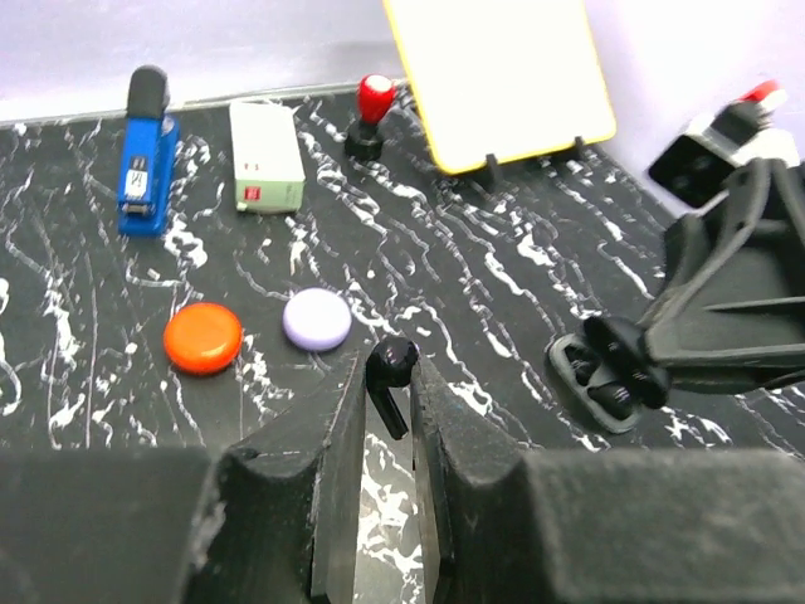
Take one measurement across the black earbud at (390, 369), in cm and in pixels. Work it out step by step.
True size ≈ 2.7 cm
Edges: (383, 421), (395, 336)
Size in pixels = √((395 − 383)² + (421 − 336)²) = 86 px
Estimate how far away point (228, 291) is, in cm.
37.2
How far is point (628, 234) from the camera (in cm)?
54.6
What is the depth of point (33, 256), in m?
0.349
